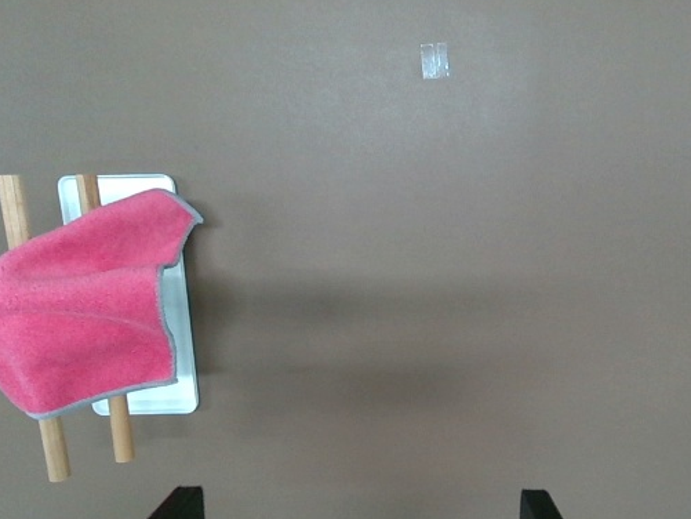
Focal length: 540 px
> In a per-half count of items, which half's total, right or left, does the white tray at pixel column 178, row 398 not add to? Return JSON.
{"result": "right"}
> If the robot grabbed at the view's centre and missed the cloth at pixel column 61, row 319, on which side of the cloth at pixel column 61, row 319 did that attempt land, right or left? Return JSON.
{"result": "right"}
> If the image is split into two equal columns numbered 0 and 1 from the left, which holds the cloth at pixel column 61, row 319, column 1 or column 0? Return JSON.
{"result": "column 0"}
